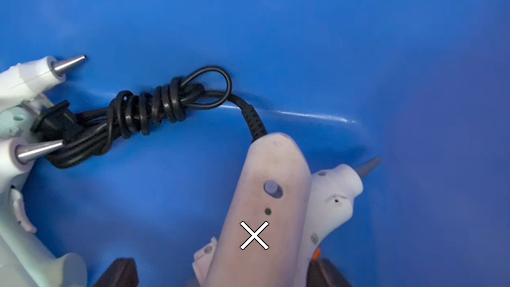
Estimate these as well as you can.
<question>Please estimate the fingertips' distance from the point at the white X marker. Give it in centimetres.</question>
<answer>I'd put it at 2.4 cm.</answer>
